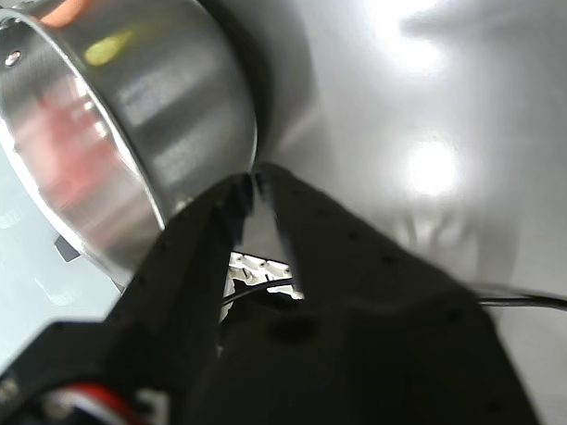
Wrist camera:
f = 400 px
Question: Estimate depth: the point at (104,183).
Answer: Around 31.2 centimetres.

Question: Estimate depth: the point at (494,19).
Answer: Around 12.9 centimetres.

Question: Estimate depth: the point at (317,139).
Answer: Around 22.9 centimetres.

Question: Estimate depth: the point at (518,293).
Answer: Around 21.4 centimetres.

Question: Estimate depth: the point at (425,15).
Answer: Around 14.6 centimetres.

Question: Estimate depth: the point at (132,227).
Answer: Around 29.9 centimetres.

